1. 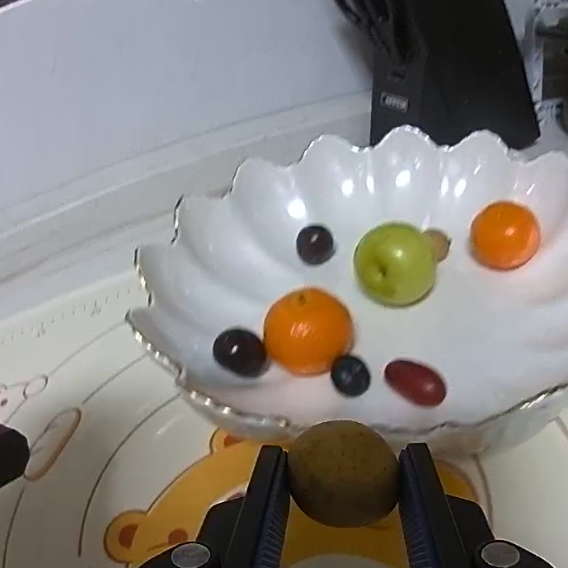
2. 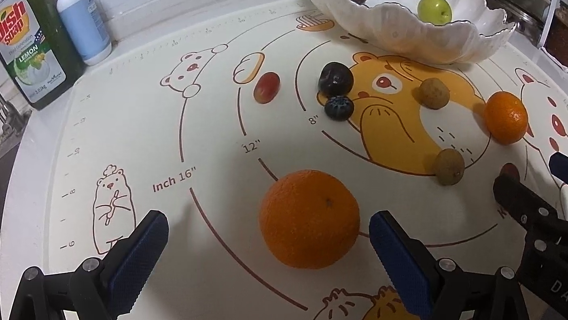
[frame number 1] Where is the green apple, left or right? right
